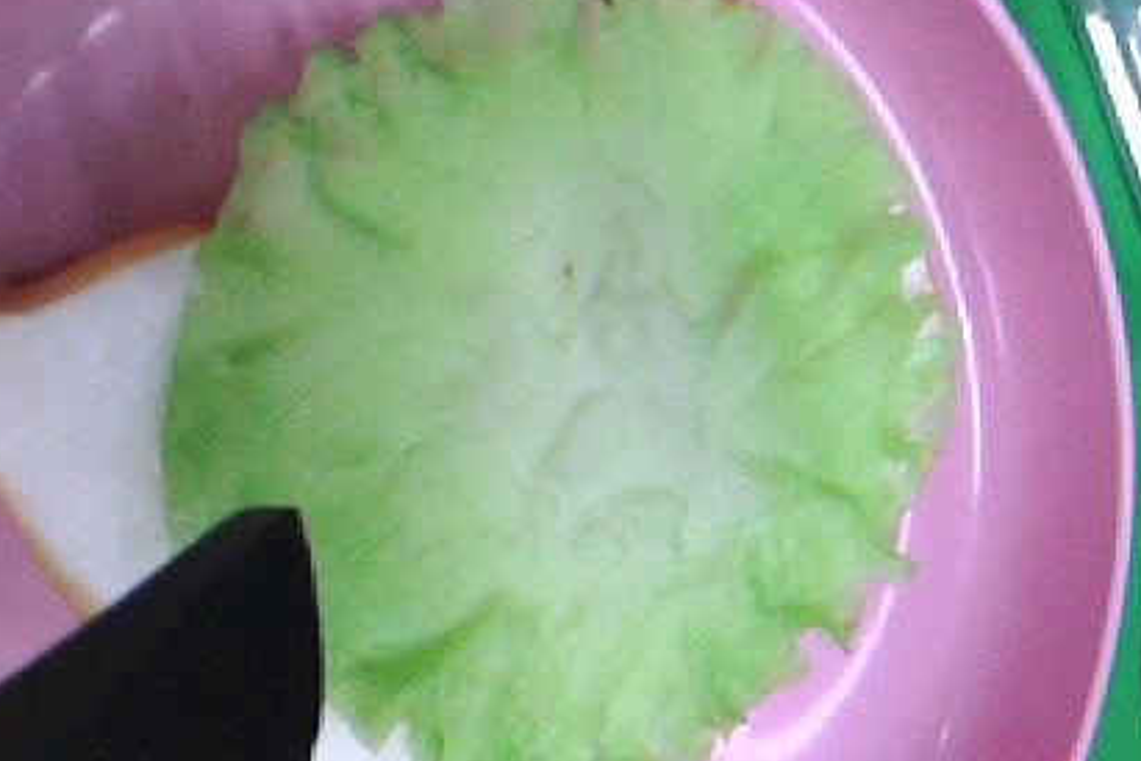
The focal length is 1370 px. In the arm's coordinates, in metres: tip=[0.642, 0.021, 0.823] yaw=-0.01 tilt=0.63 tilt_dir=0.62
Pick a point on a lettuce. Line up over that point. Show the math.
Lettuce: pixel (551, 490)
Where the gripper would land: (457, 473)
Gap right in the picture ≈ 0.013 m
Gap up in the picture ≈ -0.004 m
Picture right, in the arm's axes = (cos(yaw), sin(yaw)) = (cos(-0.01), sin(-0.01)) = (1.000, -0.010)
Picture up, in the arm's axes = (-sin(yaw), cos(yaw)) = (0.010, 1.000)
Move = gap right · picture right + gap up · picture up = 0.013 · (1.000, -0.010) + (-0.004) · (0.010, 1.000) = (0.013, -0.004) m
New position = tip + move = (0.642, 0.021) + (0.013, -0.004) = (0.655, 0.017) m
Length of the move = √(0.013² + (-0.004)²) = 0.014 m
Lined up before moving (within 0.02 m)? 0.014 < 0.02, so yes
